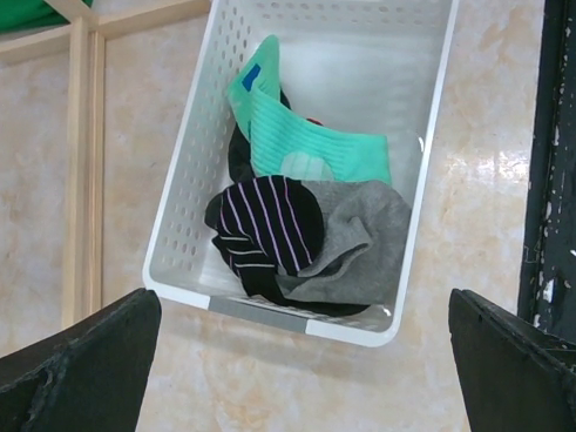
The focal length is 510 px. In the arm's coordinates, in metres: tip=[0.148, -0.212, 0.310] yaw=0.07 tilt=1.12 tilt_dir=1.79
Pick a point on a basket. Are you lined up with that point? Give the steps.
Basket: pixel (357, 13)
Going straight down, the gripper lands at: (396, 331)
Offset right in the image: about -0.028 m
Offset up in the image: about 0.285 m
Image right, in the arm's axes = (cos(yaw), sin(yaw)) = (cos(0.07), sin(0.07)) = (0.998, 0.070)
Image up, in the arm's axes = (-sin(yaw), cos(yaw)) = (-0.070, 0.998)
Move = offset right * image right + offset up * image up = -0.028 * (0.998, 0.070) + 0.285 * (-0.070, 0.998) = (-0.048, 0.282) m
Goal = tip + move = (0.148, -0.212) + (-0.048, 0.282) = (0.100, 0.070) m
Distance to move = sqrt((-0.048)^2 + 0.282^2) = 0.286 m
Lined up (within 0.02 m)? 0.286 >= 0.02, so no
